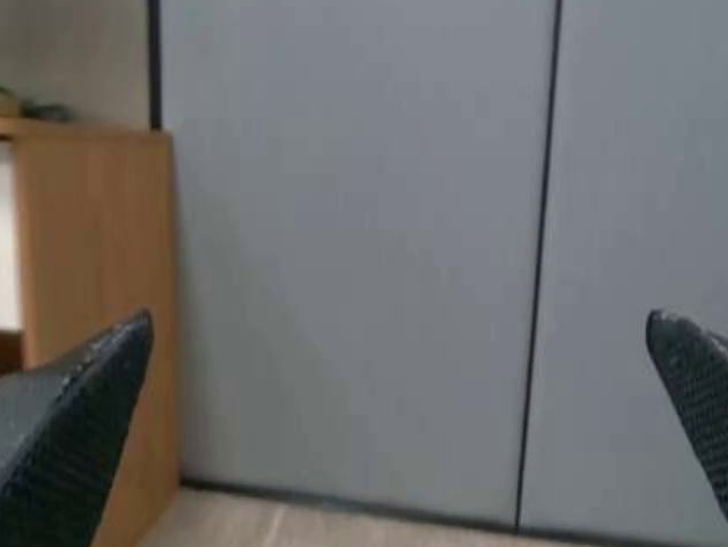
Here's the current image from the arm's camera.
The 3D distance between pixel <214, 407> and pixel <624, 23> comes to 0.734 m.
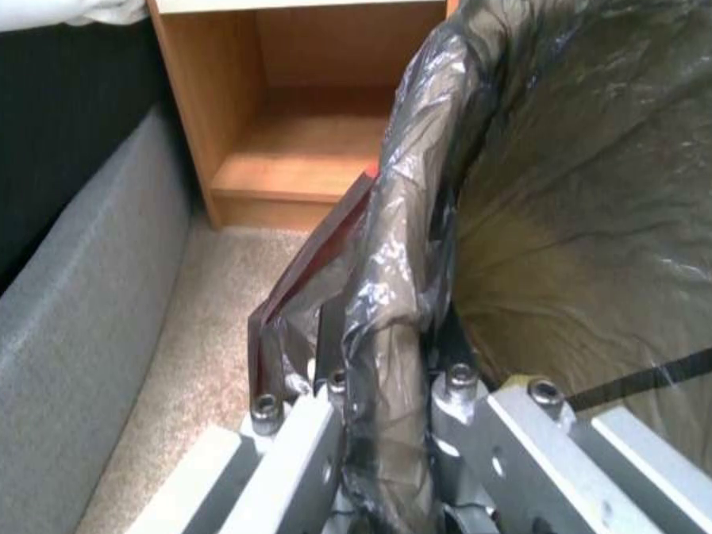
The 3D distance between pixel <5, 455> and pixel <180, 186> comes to 0.377 m.
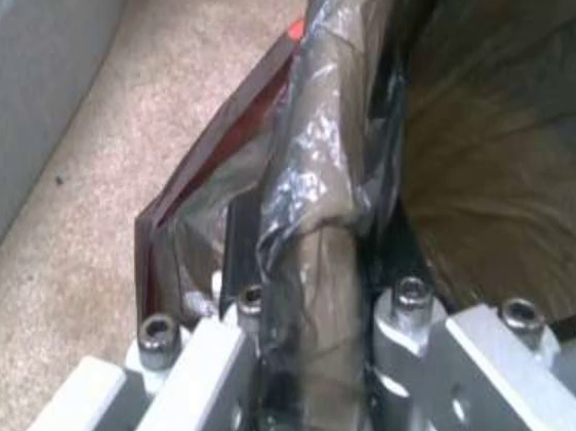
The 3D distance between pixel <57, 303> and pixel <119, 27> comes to 0.439 m.
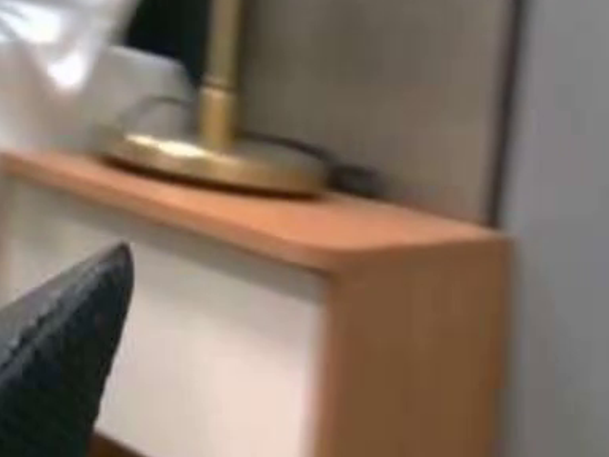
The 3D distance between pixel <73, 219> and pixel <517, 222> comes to 0.423 m.
